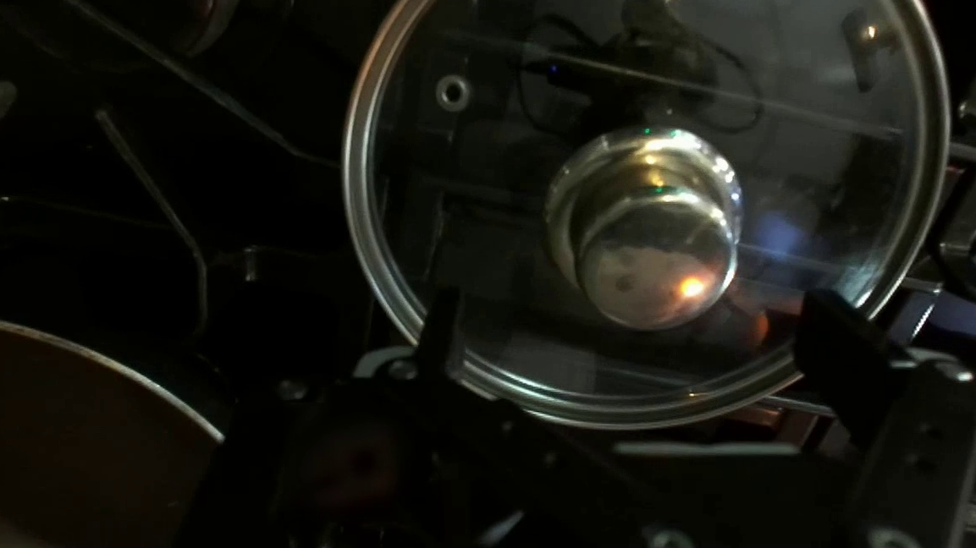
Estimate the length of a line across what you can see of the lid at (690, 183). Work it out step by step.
Real size ≈ 19.7 cm
Edges: (345, 183), (940, 183)
Apparent size = 940 − 345 = 595 px
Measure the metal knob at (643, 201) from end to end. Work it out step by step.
Real size ≈ 5.8 cm
Edges: (643, 129), (643, 329)
Apparent size = 329 − 129 = 200 px
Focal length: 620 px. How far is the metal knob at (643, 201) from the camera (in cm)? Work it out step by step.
Depth = focal length × real size / apparent size = 620 × 5.8 / 200 = 18.0 cm
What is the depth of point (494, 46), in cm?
21.1
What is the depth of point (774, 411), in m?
0.30
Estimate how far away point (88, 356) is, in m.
0.20
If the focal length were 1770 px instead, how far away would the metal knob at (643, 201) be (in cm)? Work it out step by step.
Depth = focal length × real size / apparent size = 1770 × 5.8 / 200 = 51.3 cm
